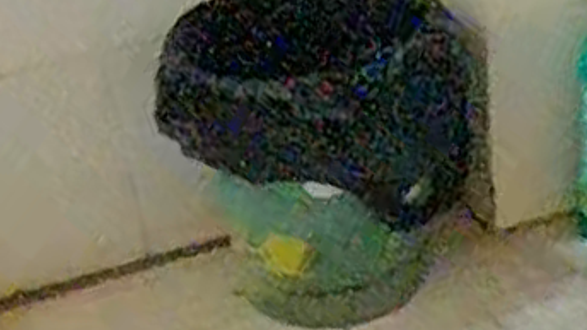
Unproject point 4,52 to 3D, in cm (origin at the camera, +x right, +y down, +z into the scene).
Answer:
(-25.9, -10.1, 99.2)

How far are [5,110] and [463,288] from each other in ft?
1.49

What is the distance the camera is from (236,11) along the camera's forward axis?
37.86 inches

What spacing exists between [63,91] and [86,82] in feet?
0.07

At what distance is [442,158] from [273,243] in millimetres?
176

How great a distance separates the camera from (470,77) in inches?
40.15

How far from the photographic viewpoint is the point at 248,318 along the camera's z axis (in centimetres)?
100.2

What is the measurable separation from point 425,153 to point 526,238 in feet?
0.43

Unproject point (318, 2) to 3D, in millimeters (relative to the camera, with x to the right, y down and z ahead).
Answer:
(22, -146, 988)

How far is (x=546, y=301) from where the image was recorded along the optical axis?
0.97m

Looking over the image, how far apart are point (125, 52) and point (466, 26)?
0.32 m

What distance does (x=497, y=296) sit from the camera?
0.98 metres

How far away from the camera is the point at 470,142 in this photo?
3.374 ft

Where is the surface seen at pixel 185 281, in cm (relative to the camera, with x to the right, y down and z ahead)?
(-10.5, 11.2, 105.7)

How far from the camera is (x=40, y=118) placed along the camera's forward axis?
3.452 ft

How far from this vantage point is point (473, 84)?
1.02m

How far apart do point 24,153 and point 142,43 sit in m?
0.16

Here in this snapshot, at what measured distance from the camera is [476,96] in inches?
40.21

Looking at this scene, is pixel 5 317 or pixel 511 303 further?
pixel 5 317
